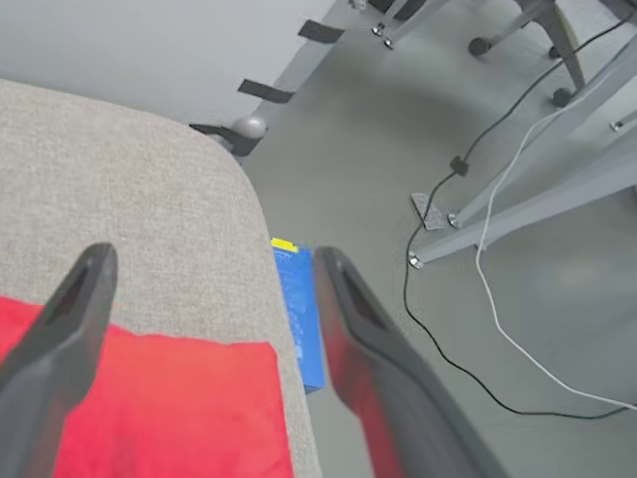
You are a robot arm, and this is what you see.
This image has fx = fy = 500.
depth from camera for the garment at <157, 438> About 9.3 inches from the camera.
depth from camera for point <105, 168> About 12.6 inches from the camera.
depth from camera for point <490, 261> About 55.4 inches from the camera.
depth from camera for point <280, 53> About 20.4 inches from the camera.
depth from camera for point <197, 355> About 10.9 inches from the camera.
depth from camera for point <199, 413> About 10.1 inches from the camera.
